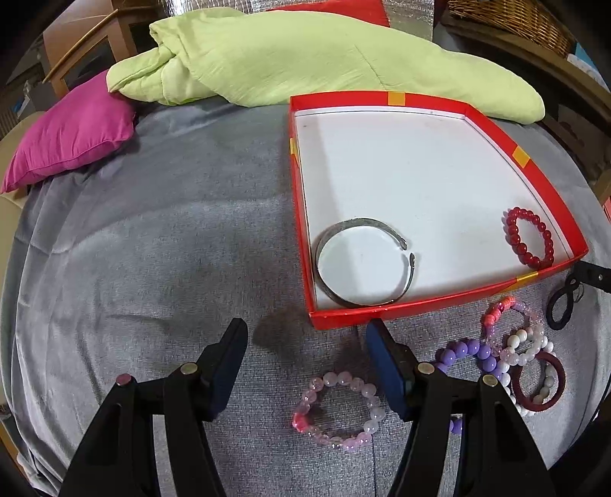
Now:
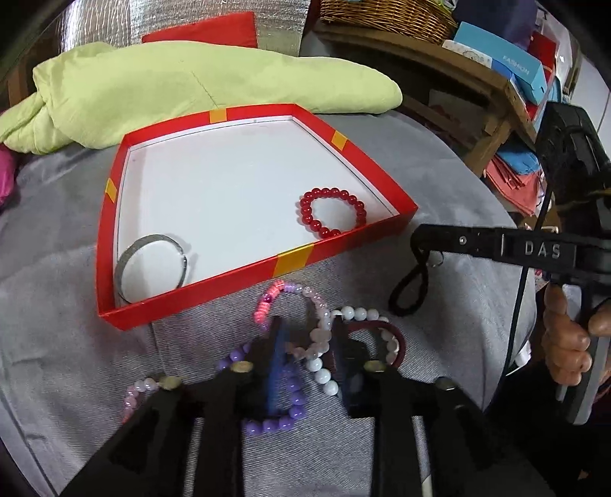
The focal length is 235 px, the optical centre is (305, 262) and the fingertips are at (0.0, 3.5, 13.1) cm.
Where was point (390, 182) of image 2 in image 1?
[568, 215]
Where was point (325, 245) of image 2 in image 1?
[540, 272]
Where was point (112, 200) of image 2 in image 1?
[298, 163]
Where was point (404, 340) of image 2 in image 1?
[564, 380]
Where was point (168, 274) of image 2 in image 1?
[385, 268]
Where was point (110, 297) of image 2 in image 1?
[312, 286]
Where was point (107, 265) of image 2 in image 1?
[305, 242]
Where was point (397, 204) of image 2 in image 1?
[572, 240]
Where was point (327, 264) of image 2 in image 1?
[534, 287]
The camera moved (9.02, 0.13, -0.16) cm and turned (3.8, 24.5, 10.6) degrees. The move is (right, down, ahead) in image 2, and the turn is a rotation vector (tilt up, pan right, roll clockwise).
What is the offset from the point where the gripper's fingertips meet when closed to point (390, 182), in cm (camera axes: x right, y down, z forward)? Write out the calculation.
Same point in image 1: (568, 215)
Lens distortion: too large to triangulate
Depth by eye ~ 21.7 cm
Right of the camera ~ 8.6 cm
Down from the camera ~ -8.1 cm
Offset = (right, down, depth) - fingertips = (8.6, -8.1, 21.7) - (0.0, 3.5, 13.1) = (8.6, -11.6, 8.6) cm
Between the fingers? no
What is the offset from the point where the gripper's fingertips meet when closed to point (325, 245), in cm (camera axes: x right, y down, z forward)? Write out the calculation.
Same point in image 1: (540, 272)
Lens distortion: too large to triangulate
Depth by eye ~ 16.3 cm
Right of the camera = (x - centre x) * depth / focal length = (325 - 305) * 16.3 / 235 = 1.4 cm
Down from the camera = (y - centre y) * depth / focal length = (245 - 262) * 16.3 / 235 = -1.2 cm
Offset = (right, down, depth) - fingertips = (1.4, -1.2, 16.3) - (0.0, 3.5, 13.1) = (1.4, -4.7, 3.2) cm
Between the fingers? no
